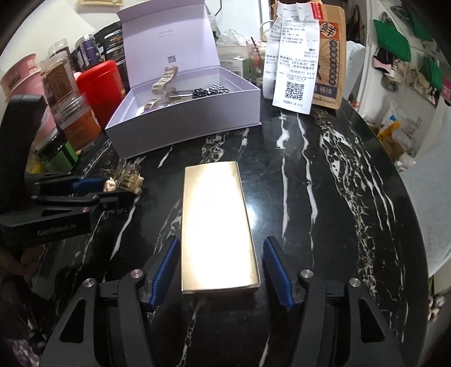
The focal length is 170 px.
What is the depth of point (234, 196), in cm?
12.1
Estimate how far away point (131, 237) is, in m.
0.149
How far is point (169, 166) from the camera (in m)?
0.207
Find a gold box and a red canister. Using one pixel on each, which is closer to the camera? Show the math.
Gold box: at (218, 253), depth ≈ 9.7 cm
Red canister: at (101, 83), depth ≈ 23.6 cm
Compare the depths: 9.7 < 23.6
Answer: gold box
